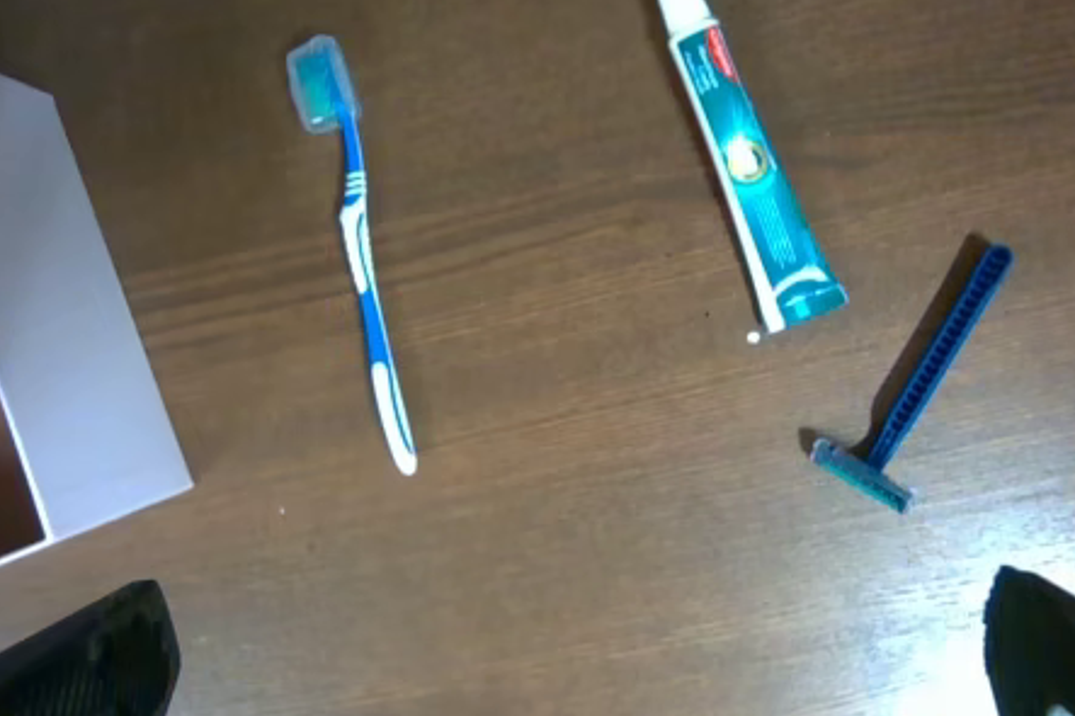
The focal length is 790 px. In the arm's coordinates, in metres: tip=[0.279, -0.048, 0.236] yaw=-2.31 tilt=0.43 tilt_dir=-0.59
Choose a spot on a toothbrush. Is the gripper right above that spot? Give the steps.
Toothbrush: pixel (319, 71)
Spot straight below the gripper: (591, 416)
Gap right in the picture ~ -0.117 m
Gap up in the picture ~ 0.146 m
Picture right, in the arm's axes = (cos(yaw), sin(yaw)) = (cos(-2.31), sin(-2.31)) = (-0.674, -0.739)
Picture up, in the arm's axes = (-sin(yaw), cos(yaw)) = (0.739, -0.674)
Move = gap right * picture right + gap up * picture up = -0.117 * (-0.674, -0.739) + 0.146 * (0.739, -0.674) = (0.187, -0.012) m
Goal = tip + move = (0.279, -0.048) + (0.187, -0.012) = (0.466, -0.060) m
Distance to move = sqrt(0.187**2 + (-0.012)**2) = 0.187 m
Lined up (within 0.02 m)? 0.187 >= 0.02, so no
